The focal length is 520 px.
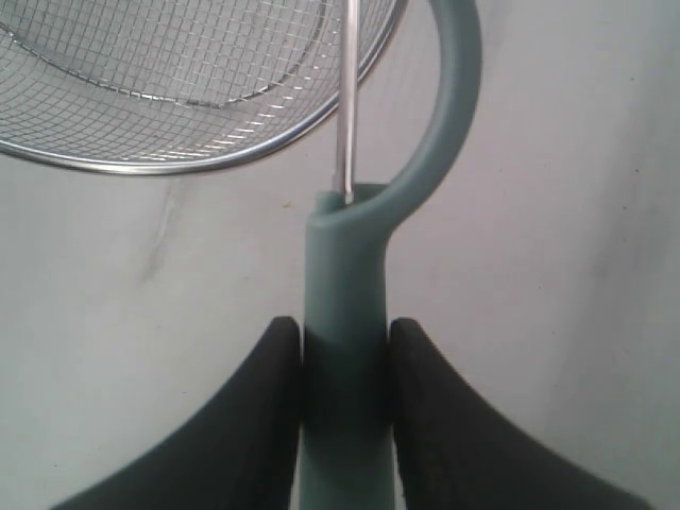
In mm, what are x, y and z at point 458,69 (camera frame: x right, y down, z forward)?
(24, -33, 107)

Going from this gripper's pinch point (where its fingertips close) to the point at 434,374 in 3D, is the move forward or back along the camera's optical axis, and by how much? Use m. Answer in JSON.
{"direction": "back", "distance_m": 0.029}

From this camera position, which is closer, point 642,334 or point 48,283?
point 642,334

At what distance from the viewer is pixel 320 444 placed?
10.5 centimetres

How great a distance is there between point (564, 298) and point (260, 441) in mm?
213

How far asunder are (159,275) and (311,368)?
0.196 meters

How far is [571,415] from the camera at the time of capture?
9.92 inches

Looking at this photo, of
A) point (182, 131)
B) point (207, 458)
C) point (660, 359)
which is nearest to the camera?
point (207, 458)

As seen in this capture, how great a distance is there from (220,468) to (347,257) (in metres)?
0.048

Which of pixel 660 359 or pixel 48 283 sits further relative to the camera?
pixel 48 283

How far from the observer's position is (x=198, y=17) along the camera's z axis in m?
0.278

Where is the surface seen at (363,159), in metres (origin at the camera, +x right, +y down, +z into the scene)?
(0.013, -0.036, 0.267)

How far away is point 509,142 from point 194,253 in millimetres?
171

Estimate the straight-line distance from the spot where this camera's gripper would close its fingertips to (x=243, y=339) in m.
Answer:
0.164

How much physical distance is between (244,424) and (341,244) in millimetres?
40

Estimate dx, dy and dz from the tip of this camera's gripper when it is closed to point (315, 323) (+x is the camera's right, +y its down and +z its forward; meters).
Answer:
(-0.006, -0.015, -0.013)

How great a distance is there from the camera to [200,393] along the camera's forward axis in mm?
277

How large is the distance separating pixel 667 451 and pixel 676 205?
0.114 meters

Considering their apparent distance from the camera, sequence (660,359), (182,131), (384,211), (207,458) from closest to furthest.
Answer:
(207,458)
(384,211)
(660,359)
(182,131)

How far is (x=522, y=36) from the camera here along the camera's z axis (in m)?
0.258

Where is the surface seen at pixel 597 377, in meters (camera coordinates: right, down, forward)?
(0.123, 0.069, 0.251)

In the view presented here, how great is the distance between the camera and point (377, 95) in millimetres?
267

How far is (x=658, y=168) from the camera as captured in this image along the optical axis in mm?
249

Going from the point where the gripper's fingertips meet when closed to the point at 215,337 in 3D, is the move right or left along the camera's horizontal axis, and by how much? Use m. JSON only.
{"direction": "left", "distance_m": 0.066}

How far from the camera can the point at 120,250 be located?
0.285m

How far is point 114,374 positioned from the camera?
285mm
